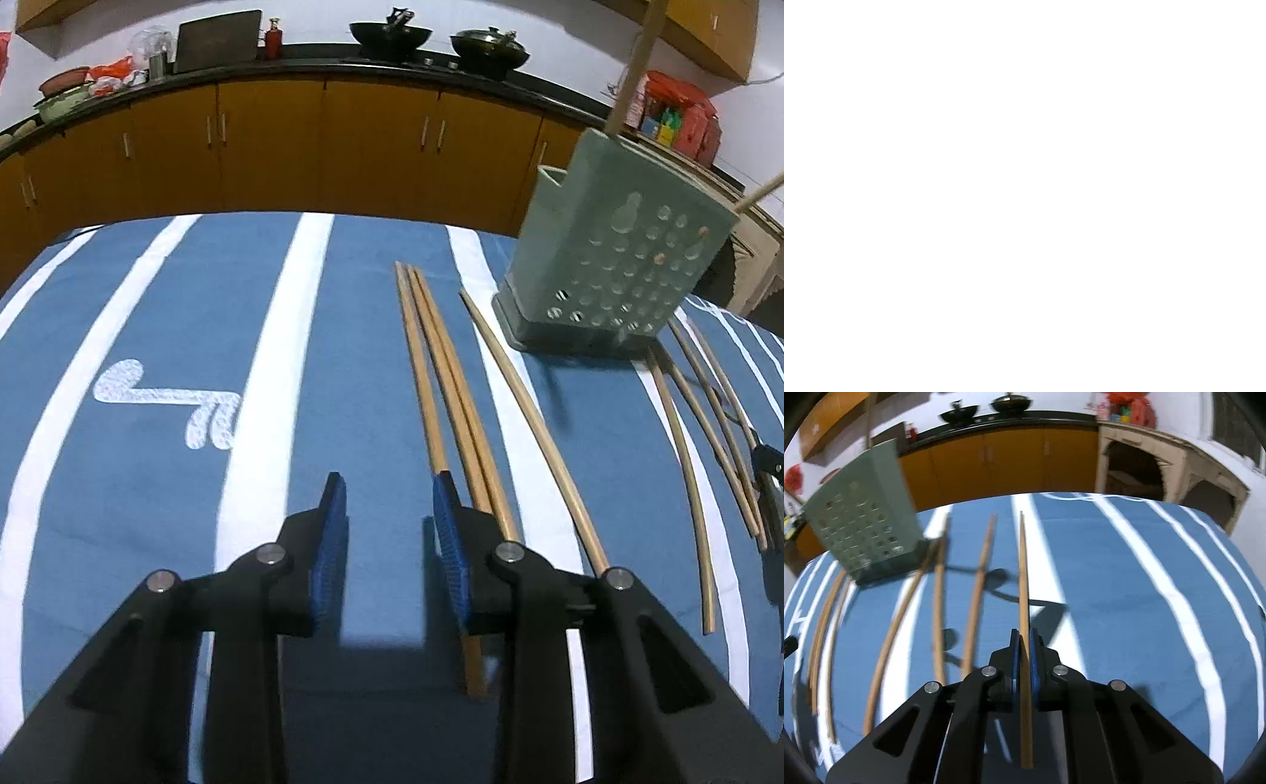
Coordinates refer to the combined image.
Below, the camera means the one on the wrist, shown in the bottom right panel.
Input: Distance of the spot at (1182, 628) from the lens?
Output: 5 in
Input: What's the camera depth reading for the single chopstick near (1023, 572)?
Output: 7 in
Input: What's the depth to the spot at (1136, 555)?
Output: 7 in
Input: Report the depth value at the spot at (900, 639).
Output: 5 in
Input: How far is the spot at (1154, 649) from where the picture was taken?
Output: 4 in
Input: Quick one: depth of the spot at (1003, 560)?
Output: 7 in
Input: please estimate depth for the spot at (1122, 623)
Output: 5 in
